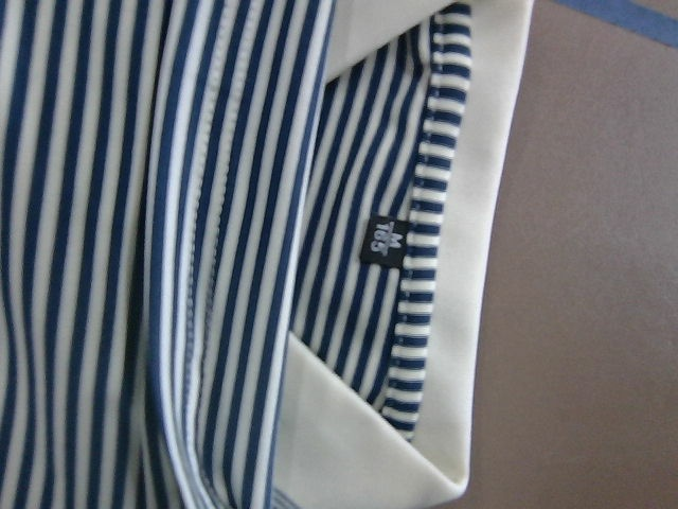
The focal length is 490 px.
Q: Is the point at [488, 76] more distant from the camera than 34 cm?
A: no
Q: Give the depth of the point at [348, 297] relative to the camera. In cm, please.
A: Roughly 14.5 cm.
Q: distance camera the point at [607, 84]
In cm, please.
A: 17.1 cm, roughly.
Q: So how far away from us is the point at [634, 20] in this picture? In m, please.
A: Around 0.173 m.
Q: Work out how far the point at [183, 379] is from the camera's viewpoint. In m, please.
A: Looks like 0.127 m.
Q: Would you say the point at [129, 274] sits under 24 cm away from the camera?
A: yes
